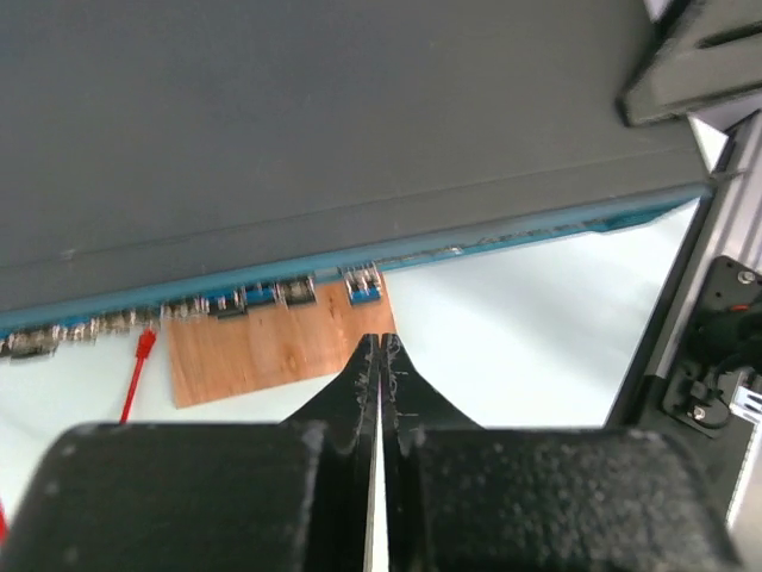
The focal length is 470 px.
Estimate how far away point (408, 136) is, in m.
0.179
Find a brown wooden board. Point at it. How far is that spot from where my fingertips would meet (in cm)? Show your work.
Where the fingertips would meet: pixel (379, 344), depth ≈ 14.9 cm
Brown wooden board: pixel (276, 346), depth ≈ 45.3 cm
Forward = object depth - fingertip depth = 45.3 - 14.9 = 30.4 cm
Right of the fingertips ≈ -10.4 cm
Down from the fingertips ≈ 3.7 cm
Straight-line distance = sqrt(forward^2 + right^2 + down^2) = sqrt(30.4^2 + (-10.4)^2 + 3.7^2) = 32.3 cm
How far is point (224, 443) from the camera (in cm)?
3.4
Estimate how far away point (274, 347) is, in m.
0.452
